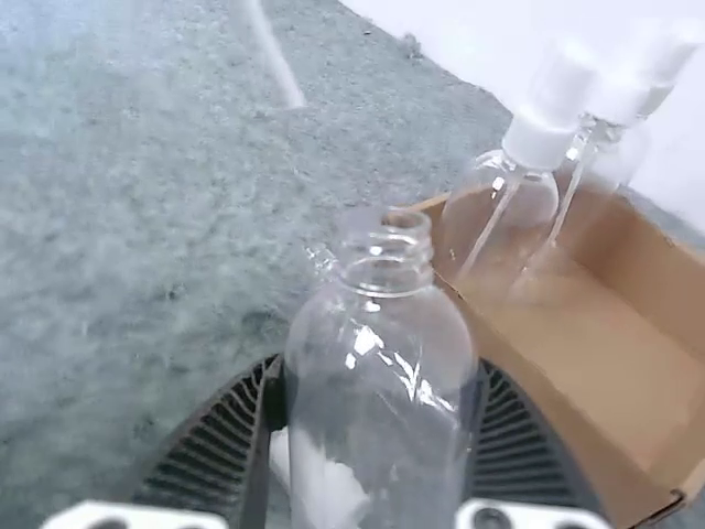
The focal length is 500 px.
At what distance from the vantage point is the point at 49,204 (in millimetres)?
234

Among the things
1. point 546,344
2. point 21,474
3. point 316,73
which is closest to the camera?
point 21,474

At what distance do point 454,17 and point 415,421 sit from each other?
48.2 centimetres

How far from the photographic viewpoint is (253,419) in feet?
0.328

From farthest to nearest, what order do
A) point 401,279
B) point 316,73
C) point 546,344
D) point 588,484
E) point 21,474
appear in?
1. point 316,73
2. point 546,344
3. point 21,474
4. point 401,279
5. point 588,484

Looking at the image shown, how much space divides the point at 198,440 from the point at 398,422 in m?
0.045

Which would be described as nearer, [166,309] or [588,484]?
[588,484]

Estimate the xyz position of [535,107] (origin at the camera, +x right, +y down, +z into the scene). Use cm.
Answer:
(6.4, -5.9, 18.4)

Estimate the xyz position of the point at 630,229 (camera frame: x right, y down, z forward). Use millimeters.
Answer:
(164, -22, 306)

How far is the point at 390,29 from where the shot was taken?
21.37 inches

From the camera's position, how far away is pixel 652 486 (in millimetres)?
169

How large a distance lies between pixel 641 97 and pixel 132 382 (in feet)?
0.792

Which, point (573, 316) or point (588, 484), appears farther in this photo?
point (573, 316)

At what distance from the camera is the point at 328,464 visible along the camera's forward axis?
0.121 metres

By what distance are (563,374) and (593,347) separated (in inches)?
1.20

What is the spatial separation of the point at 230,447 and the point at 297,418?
0.032 metres

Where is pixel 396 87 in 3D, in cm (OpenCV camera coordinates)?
(2.8, -14.9, 41.7)

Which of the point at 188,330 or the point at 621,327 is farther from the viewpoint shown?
the point at 621,327

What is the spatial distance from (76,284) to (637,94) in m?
0.252

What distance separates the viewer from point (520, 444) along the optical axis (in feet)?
0.300

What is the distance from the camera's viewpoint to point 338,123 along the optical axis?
0.346m

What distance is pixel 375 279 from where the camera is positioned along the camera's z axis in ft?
0.380

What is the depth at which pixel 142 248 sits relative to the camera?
23.1 cm
